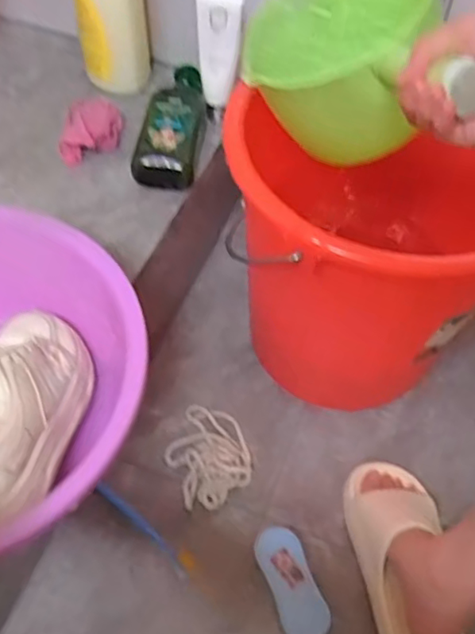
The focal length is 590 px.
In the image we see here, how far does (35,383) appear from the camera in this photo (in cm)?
49.5

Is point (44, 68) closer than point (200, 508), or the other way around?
point (200, 508)

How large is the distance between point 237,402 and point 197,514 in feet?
0.543

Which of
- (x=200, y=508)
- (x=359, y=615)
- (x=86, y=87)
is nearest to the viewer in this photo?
(x=359, y=615)

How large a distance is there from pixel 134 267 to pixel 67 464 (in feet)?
0.858

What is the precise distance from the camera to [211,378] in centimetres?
83.5

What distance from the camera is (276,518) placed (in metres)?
0.715

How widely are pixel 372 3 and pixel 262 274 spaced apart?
0.864 ft

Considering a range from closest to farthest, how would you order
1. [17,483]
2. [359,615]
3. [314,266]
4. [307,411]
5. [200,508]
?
[17,483] < [314,266] < [359,615] < [200,508] < [307,411]

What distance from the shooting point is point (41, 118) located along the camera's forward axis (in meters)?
0.872

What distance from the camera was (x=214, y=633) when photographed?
63.9 cm

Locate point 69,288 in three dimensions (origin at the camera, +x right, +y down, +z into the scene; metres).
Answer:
(-0.176, -0.027, 0.629)

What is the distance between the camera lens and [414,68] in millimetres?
408

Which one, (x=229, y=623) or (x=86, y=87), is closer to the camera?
(x=229, y=623)

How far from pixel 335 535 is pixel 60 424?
0.379 m

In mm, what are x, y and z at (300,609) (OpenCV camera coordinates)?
(71, 328, 629)

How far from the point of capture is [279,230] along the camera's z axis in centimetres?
53.8

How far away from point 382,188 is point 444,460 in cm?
37.2

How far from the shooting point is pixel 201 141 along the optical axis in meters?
0.877

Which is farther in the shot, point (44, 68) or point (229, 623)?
point (44, 68)

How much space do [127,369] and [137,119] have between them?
19.43 inches

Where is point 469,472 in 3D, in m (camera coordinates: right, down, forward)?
(0.307, 0.207, 0.764)

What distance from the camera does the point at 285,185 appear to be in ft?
2.830
